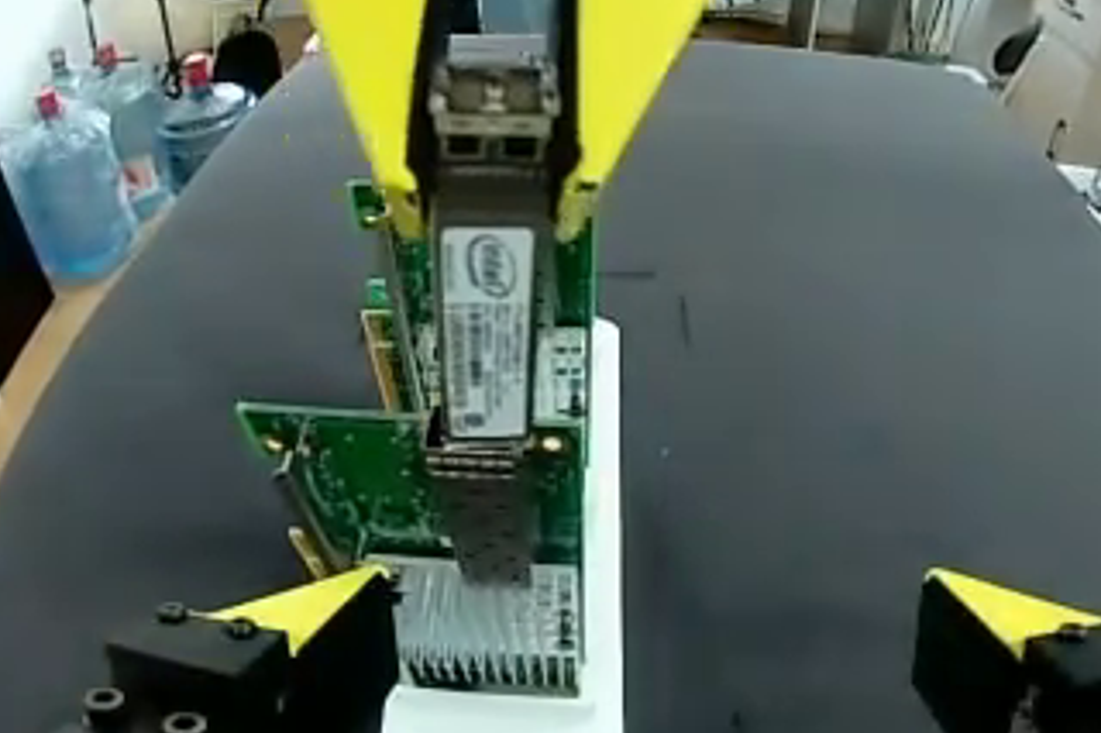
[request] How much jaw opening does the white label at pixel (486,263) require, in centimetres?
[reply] About 1.2 centimetres.
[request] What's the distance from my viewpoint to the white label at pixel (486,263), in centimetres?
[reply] About 8.8 centimetres.
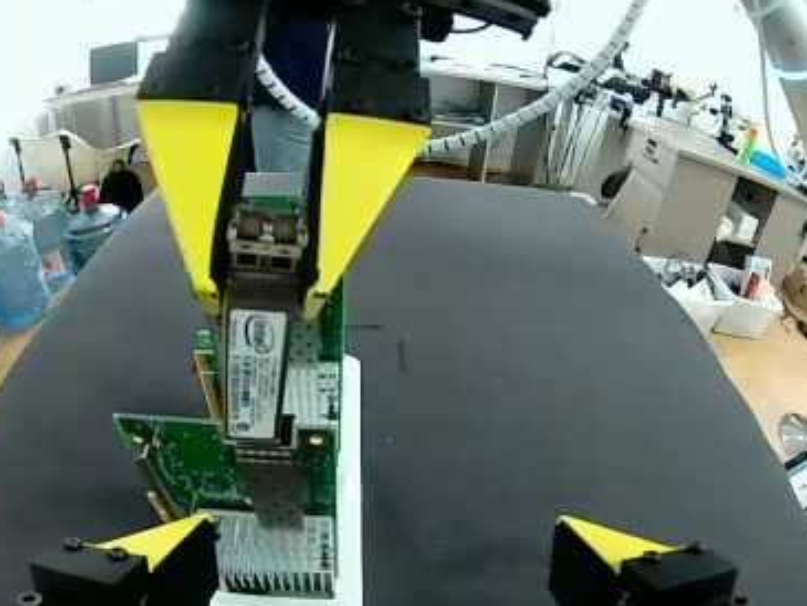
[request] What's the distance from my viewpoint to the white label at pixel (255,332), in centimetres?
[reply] About 9.9 centimetres.
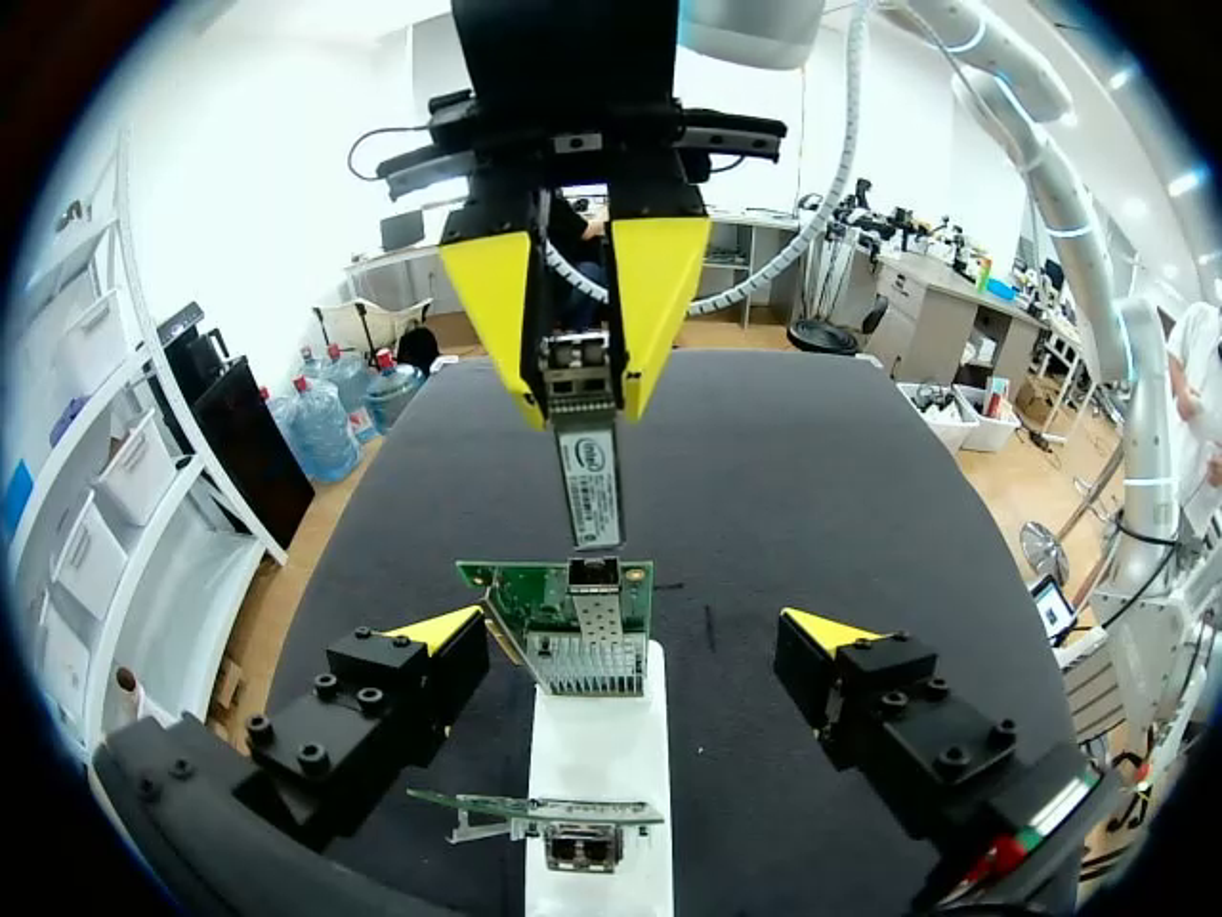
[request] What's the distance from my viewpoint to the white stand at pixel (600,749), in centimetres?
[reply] About 18.9 centimetres.
